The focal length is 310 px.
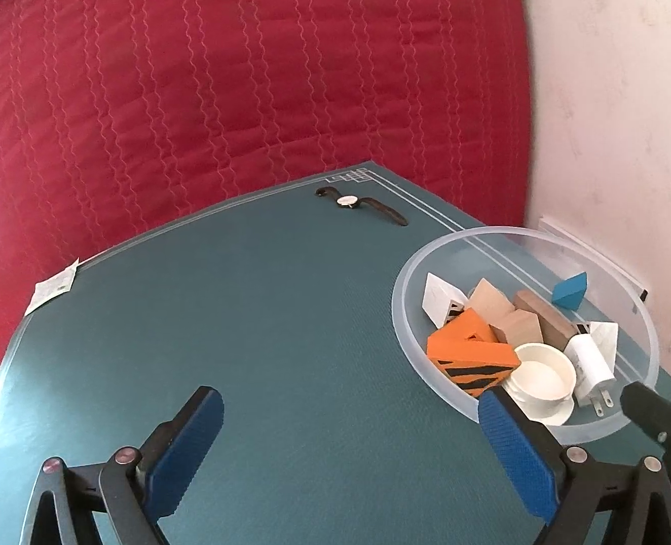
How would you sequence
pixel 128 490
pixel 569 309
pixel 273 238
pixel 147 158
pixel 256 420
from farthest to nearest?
pixel 147 158 > pixel 273 238 > pixel 569 309 > pixel 256 420 > pixel 128 490

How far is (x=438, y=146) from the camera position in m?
0.634

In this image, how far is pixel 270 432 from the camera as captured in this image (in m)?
0.180

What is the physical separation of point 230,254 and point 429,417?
1.011 feet

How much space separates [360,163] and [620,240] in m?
0.659

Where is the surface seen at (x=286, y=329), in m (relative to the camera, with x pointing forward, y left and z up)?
(0.258, 0.041, -0.048)

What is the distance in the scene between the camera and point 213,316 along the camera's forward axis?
28.9 cm

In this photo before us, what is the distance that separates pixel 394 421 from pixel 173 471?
0.143m

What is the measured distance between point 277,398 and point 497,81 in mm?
799

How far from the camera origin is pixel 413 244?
1.110 ft

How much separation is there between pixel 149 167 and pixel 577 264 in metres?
0.663

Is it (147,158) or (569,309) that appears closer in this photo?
(569,309)

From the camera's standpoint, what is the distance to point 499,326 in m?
0.194

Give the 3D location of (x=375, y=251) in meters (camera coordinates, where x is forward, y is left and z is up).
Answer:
(0.337, -0.043, 0.022)

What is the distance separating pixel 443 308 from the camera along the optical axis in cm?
21.0

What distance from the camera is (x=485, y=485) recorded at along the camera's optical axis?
0.128 metres

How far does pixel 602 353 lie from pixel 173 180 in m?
0.658

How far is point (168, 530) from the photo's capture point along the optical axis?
0.123m

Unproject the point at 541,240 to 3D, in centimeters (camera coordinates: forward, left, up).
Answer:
(26.6, -20.7, 3.7)

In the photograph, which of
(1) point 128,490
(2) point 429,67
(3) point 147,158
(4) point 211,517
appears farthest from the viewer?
(2) point 429,67

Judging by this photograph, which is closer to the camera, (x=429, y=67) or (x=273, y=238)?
(x=273, y=238)

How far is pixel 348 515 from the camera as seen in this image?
0.427 ft

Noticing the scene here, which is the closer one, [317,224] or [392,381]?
[392,381]
